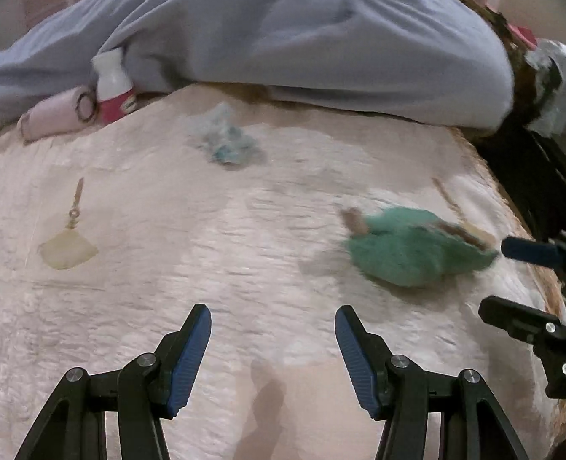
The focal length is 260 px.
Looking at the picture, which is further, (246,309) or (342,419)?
(246,309)

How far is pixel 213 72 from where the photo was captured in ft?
0.81

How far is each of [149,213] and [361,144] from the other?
0.22 metres

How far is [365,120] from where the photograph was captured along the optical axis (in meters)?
0.27

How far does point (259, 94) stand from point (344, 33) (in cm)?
14.1

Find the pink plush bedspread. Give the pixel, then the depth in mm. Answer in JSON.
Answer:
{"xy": [149, 318], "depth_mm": 150}

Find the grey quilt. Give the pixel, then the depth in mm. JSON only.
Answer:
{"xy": [318, 35], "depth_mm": 191}

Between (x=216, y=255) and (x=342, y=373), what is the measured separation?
0.391ft

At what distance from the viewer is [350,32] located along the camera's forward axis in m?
0.18

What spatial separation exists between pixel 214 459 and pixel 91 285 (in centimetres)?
15.1

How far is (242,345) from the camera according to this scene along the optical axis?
0.15 meters

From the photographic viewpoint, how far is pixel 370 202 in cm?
22.3

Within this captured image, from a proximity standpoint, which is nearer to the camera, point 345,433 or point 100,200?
point 345,433

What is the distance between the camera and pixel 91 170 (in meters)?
0.21

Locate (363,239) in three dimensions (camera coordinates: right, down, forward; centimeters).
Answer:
(5.6, 0.6, 17.5)

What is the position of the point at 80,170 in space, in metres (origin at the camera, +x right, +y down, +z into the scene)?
(-0.214, -0.068, 0.210)

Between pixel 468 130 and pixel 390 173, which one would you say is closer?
pixel 390 173

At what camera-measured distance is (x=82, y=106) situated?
0.24 meters

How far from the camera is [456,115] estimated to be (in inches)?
9.46
